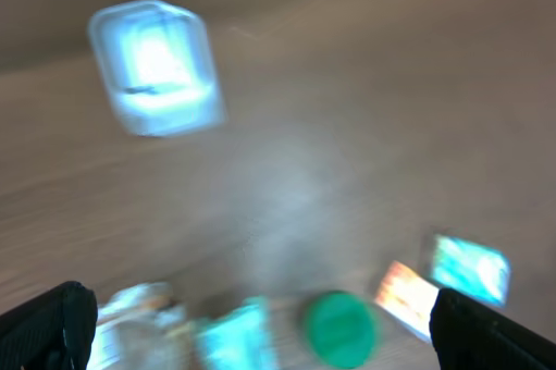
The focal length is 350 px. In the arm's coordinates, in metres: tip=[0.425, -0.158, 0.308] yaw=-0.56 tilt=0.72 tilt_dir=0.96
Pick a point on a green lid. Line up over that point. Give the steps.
Green lid: at (342, 325)
Where the gripper would land: (246, 280)
Error right in the image: about 0.086 m
Error up in the image: about -0.038 m
Image right, in the arm's axes = (cos(yaw), sin(yaw)) = (cos(-0.56), sin(-0.56)) = (0.847, -0.531)
Image up, in the arm's axes = (-sin(yaw), cos(yaw)) = (0.531, 0.847)
Move = error right * image right + error up * image up = 0.086 * (0.847, -0.531) + (-0.038) * (0.531, 0.847) = (0.053, -0.078) m
New position = tip + move = (0.425, -0.158) + (0.053, -0.078) = (0.478, -0.236) m
Distance to move = sqrt(0.053^2 + (-0.078)^2) = 0.094 m
Lined up before the move (within 0.02 m)? 0.094 >= 0.02, so no
